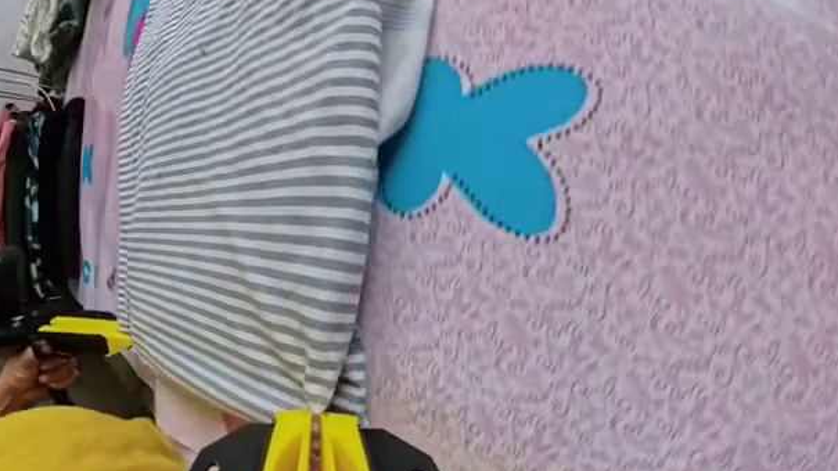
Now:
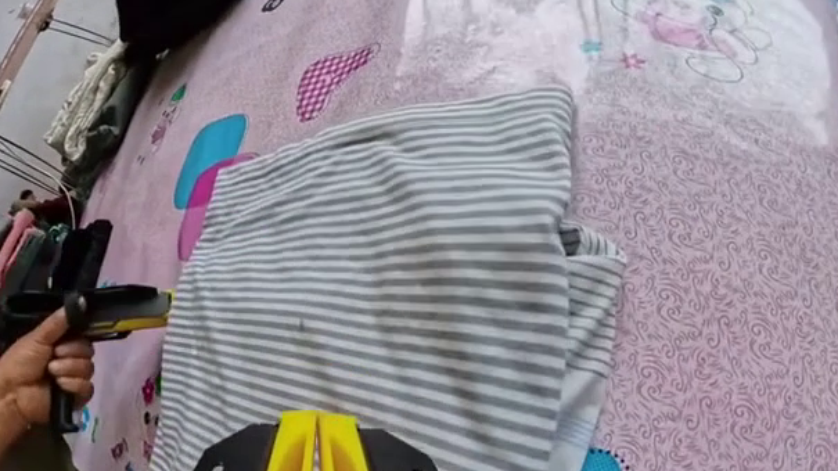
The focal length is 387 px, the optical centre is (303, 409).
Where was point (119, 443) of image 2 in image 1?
[111, 274]
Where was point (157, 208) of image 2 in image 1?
[114, 66]
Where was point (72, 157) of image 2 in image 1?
[42, 59]
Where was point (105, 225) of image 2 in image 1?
[79, 101]
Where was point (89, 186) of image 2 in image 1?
[64, 80]
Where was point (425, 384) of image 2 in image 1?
[265, 63]
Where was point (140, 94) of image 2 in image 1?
out of view
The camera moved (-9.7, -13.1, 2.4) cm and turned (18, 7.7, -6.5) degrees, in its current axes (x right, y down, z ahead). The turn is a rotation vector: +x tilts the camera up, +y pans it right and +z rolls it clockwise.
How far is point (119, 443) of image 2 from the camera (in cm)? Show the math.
Same point in image 1: (111, 274)
Lens distortion: too large to triangulate
Estimated depth: about 54.5 cm
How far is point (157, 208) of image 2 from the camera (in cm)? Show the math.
Same point in image 1: (114, 66)
Lens distortion: too large to triangulate
Estimated depth: about 54.6 cm
